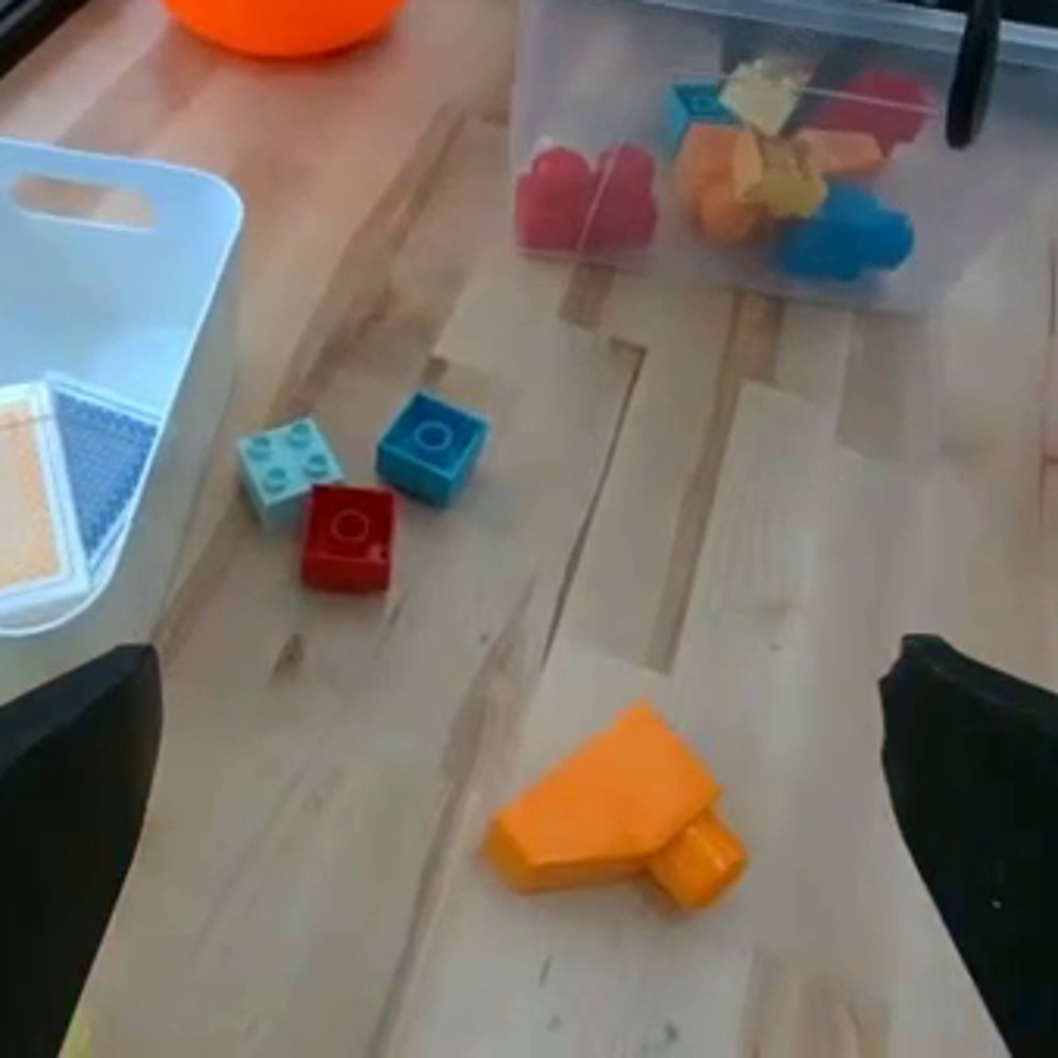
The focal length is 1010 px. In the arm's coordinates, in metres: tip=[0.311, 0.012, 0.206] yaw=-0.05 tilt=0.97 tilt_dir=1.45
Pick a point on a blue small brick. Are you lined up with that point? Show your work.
Blue small brick: pixel (432, 444)
Going straight down, the gripper lands at: (395, 1015)
Gap right in the image ~ 0.011 m
Gap up in the image ~ 0.197 m
Image right, in the arm's axes = (cos(yaw), sin(yaw)) = (cos(-0.05), sin(-0.05)) = (0.999, -0.050)
Image up, in the arm's axes = (-sin(yaw), cos(yaw)) = (0.050, 0.999)
Move = gap right * image right + gap up * image up = 0.011 * (0.999, -0.050) + 0.197 * (0.050, 0.999) = (0.021, 0.196) m
Goal = tip + move = (0.311, 0.012) + (0.021, 0.196) = (0.332, 0.208) m
Length of the move = sqrt(0.021**2 + 0.196**2) = 0.197 m
Lined up (within 0.02 m)? 0.197 >= 0.02, so no
